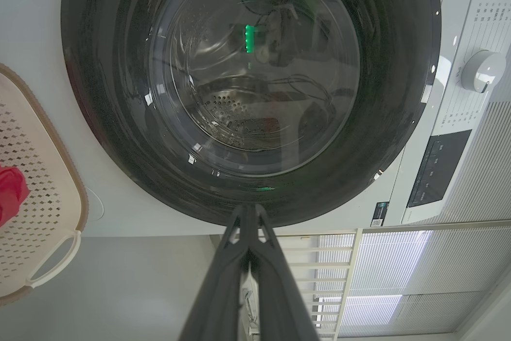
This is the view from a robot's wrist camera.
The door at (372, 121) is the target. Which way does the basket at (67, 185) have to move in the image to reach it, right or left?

right

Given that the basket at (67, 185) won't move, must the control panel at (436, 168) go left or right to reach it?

left

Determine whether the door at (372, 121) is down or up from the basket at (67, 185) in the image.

up

